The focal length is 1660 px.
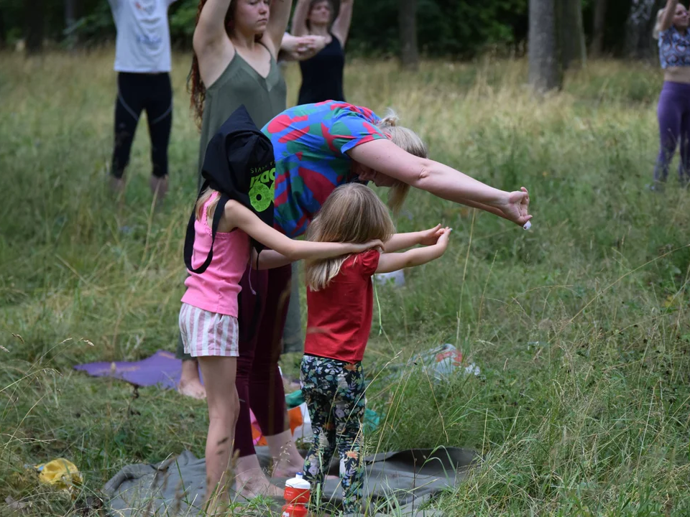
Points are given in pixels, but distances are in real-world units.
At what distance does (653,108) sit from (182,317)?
14.4 meters

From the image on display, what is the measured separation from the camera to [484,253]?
37.5 feet

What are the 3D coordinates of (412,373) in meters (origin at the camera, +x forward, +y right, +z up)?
(6.76, 0.27, -0.47)

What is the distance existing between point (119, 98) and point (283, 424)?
6.80 metres

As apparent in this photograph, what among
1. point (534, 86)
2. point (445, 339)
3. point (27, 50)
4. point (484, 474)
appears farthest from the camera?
point (27, 50)

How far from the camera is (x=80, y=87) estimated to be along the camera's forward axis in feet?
91.8

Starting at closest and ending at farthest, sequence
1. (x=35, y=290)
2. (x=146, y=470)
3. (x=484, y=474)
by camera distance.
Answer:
(x=484, y=474), (x=146, y=470), (x=35, y=290)

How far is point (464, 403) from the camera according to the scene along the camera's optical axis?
6.72m

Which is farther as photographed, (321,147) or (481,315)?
(481,315)

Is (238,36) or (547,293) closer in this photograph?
(238,36)

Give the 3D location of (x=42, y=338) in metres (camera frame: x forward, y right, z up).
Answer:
(9.34, -1.71, -0.45)

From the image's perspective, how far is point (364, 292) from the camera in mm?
5519

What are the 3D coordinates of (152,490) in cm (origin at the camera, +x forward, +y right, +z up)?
(609, -71, -85)

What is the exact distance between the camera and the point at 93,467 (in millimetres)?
6678

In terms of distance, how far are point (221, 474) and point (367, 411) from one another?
1260 millimetres

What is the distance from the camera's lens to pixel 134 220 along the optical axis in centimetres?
1314

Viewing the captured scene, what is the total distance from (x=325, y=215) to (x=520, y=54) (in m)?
31.0

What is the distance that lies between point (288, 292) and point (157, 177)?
277 inches

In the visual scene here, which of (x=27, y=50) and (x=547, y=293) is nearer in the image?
(x=547, y=293)

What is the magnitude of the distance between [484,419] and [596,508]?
1.68 metres

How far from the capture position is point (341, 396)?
5465 mm

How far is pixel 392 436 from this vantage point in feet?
22.4

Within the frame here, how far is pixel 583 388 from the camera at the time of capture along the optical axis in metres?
5.93
